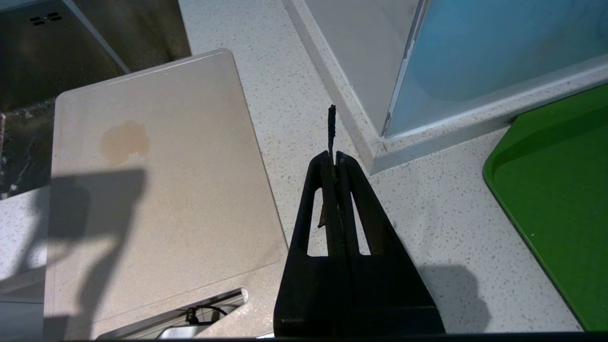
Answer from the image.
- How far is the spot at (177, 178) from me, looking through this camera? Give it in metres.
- That's 0.363 m.
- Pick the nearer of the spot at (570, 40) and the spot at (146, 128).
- the spot at (570, 40)
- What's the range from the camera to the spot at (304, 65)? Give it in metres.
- Around 0.450 m.
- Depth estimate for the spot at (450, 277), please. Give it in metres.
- The spot at (450, 277) sits about 0.300 m away.
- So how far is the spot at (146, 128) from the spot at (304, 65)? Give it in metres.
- 0.234 m
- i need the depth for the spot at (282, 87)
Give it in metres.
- Estimated at 0.433 m.
